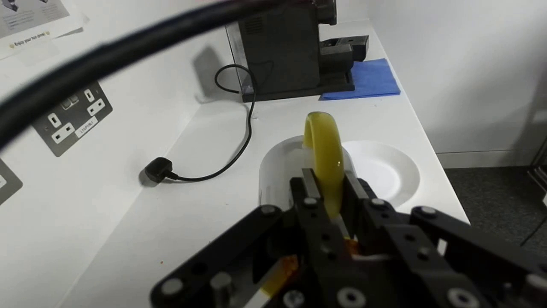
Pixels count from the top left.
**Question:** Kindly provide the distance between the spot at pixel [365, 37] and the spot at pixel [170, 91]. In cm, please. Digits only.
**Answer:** 64.5

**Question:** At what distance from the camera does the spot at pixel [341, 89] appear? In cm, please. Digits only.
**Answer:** 79.1

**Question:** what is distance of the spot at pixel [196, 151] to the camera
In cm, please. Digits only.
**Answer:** 68.6

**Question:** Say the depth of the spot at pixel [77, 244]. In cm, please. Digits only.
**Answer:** 45.4

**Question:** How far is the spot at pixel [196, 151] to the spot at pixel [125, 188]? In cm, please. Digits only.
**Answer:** 17.7

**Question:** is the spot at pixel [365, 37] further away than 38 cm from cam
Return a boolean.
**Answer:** True

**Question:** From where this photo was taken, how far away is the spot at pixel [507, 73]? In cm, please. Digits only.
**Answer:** 133.8

